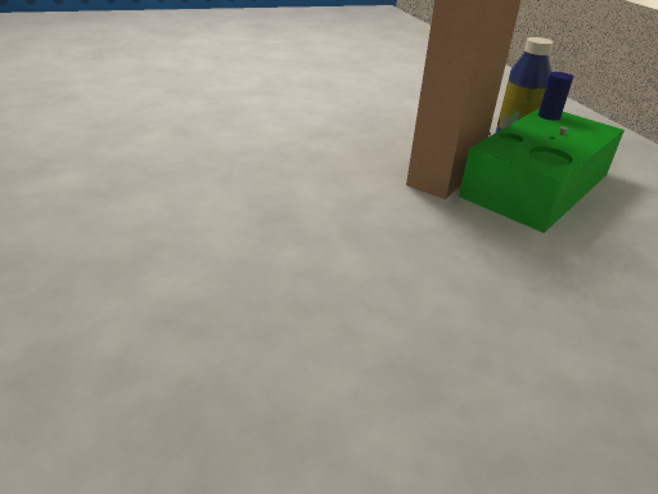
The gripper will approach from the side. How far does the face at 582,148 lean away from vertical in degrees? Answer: 90 degrees
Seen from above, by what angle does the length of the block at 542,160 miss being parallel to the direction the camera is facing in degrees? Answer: 40 degrees
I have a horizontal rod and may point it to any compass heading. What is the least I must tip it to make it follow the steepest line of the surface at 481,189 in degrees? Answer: 90 degrees
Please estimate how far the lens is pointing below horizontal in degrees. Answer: 35 degrees
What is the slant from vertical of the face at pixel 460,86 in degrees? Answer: 1 degree
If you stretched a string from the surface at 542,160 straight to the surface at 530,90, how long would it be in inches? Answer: 6 in
